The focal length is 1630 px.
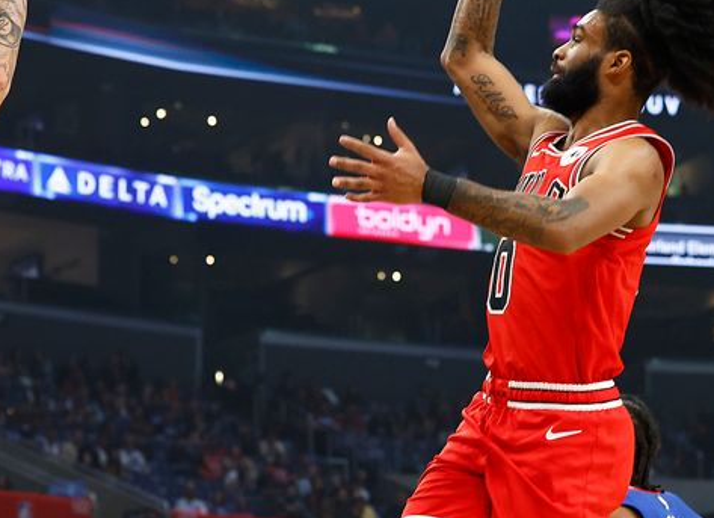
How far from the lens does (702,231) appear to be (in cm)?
3761

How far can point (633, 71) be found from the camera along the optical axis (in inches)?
194

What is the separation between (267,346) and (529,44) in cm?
993

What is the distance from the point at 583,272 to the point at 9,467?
2232cm

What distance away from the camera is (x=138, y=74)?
118ft

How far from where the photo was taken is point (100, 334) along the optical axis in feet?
117

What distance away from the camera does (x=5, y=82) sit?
4.55 m

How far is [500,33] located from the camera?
3984 cm

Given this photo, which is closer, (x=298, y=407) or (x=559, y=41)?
(x=298, y=407)

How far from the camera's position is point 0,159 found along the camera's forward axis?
31.2m

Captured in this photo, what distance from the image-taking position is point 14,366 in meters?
29.5

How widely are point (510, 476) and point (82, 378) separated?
2628cm

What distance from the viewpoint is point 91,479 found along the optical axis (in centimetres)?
2611

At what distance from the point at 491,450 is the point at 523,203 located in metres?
0.80

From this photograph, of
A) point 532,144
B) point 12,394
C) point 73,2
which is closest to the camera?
point 532,144

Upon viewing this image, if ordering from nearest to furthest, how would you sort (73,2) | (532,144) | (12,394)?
(532,144), (12,394), (73,2)

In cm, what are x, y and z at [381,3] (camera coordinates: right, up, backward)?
(59, 619, -3934)

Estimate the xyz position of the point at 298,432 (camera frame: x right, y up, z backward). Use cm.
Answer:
(-117, -344, -3236)

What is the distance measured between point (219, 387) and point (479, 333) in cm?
784

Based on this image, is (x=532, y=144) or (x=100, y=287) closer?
(x=532, y=144)

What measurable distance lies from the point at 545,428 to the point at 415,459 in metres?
28.0

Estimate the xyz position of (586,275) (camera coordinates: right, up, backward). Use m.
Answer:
(0.65, -0.05, -4.63)
